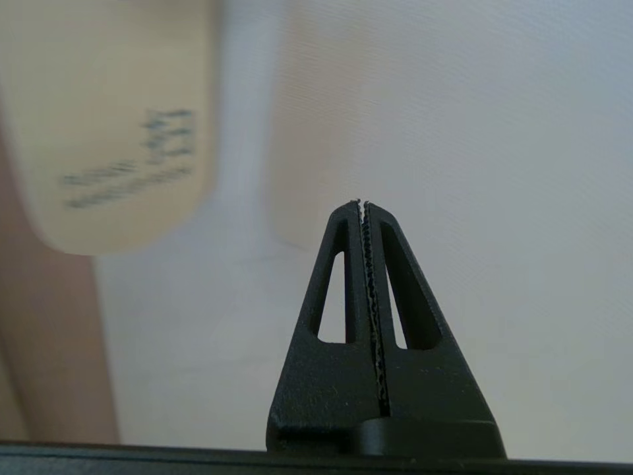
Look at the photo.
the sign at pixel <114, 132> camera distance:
19.7 cm
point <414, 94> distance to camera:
19.7 cm
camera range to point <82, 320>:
51.3 cm
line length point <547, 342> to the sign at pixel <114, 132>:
23.7 cm
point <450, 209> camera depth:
21.2 cm
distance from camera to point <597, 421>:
21.9 cm
